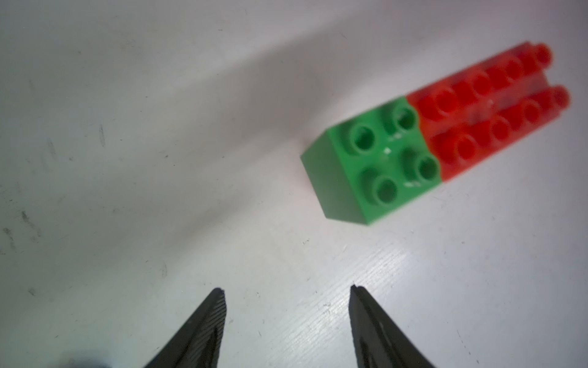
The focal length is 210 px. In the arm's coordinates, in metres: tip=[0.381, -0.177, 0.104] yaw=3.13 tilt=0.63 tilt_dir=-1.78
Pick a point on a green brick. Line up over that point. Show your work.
Green brick: pixel (370, 164)
Spot straight below the gripper: (276, 256)
Error right in the picture ≈ 0.019 m
Error up in the picture ≈ 0.050 m
Picture right, in the arm's axes = (cos(yaw), sin(yaw)) = (cos(3.13), sin(3.13)) = (-1.000, 0.012)
Picture up, in the arm's axes = (-sin(yaw), cos(yaw)) = (-0.012, -1.000)
Move = error right · picture right + error up · picture up = 0.019 · (-1.000, 0.012) + 0.050 · (-0.012, -1.000) = (-0.020, -0.050) m
Goal = tip + move = (0.381, -0.177) + (-0.020, -0.050) = (0.361, -0.227) m
Distance to move = √((-0.020)² + (-0.050)²) = 0.054 m
Lined up already (within 0.02 m)? 0.054 ≥ 0.02, so no
